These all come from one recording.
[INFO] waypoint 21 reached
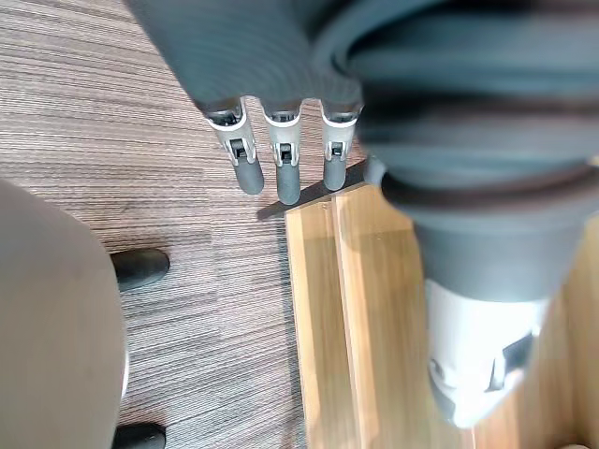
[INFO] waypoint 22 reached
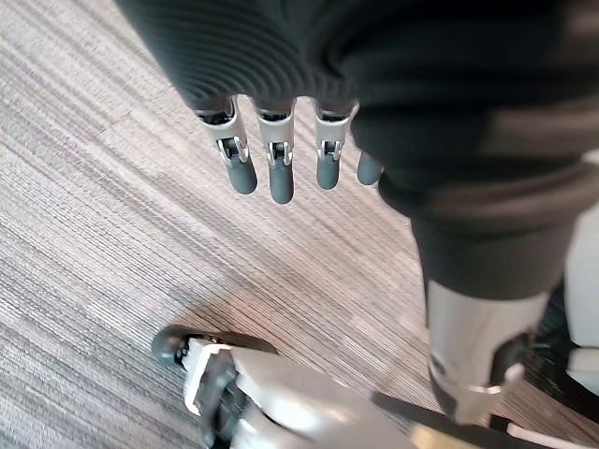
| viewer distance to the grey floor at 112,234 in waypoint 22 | 18 inches. |
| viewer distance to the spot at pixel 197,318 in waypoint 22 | 18 inches. |
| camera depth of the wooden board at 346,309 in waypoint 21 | 15 inches. |
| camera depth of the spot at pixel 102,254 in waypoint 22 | 18 inches. |
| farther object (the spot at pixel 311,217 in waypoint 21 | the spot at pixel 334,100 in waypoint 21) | The spot at pixel 311,217 in waypoint 21. |
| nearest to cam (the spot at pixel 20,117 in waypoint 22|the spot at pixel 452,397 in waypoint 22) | The spot at pixel 452,397 in waypoint 22. |
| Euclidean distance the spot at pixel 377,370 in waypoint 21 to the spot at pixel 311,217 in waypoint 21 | 11 inches. |
